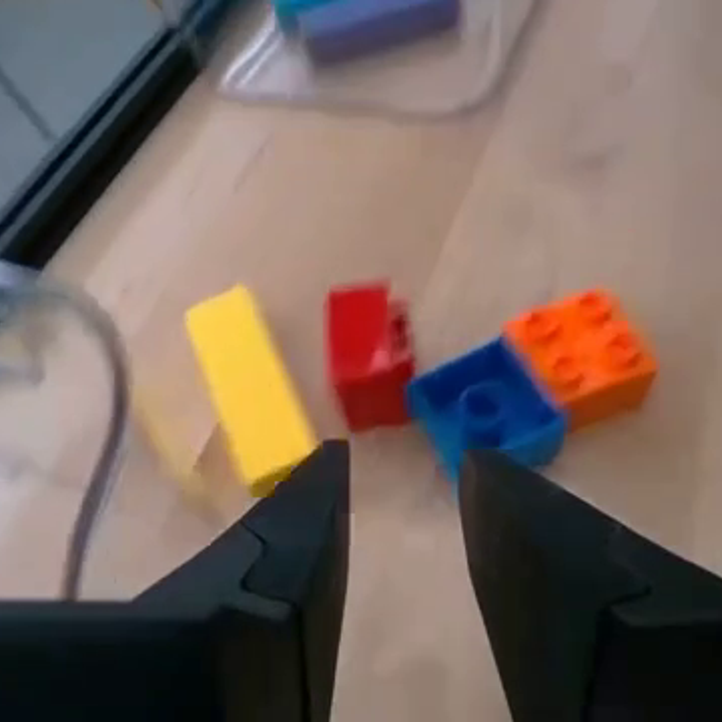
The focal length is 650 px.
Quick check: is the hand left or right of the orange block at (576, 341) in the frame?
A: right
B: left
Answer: B: left
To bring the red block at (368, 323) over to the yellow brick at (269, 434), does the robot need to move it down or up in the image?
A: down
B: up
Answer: A: down
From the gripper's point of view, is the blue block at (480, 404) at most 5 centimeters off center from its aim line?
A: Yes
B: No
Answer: A: Yes
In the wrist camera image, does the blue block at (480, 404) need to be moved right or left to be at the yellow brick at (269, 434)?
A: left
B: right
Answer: A: left
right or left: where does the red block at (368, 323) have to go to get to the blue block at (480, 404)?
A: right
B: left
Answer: A: right
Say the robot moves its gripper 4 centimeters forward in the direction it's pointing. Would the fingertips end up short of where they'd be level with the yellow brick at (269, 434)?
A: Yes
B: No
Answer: A: Yes
